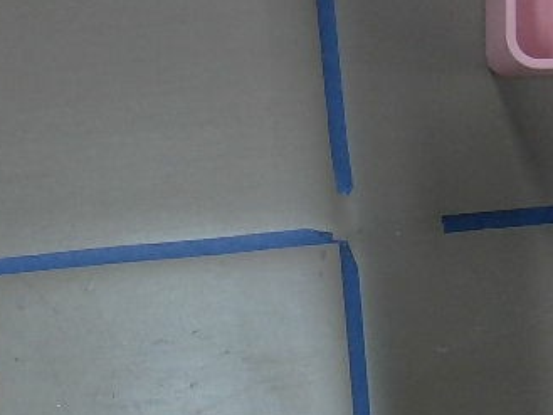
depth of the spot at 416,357 45.8cm.
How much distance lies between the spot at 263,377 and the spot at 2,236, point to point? 17.9cm.
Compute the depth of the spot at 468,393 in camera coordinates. 45.6cm.
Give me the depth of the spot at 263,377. 46.7cm.
